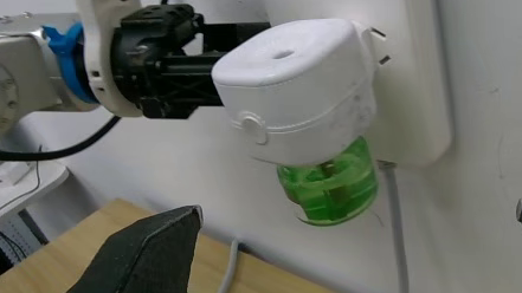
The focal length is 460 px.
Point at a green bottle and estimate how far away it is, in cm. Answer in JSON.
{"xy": [334, 190], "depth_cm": 20.6}
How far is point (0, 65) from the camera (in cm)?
25.2
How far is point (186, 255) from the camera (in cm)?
9.6
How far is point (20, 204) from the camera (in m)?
0.918
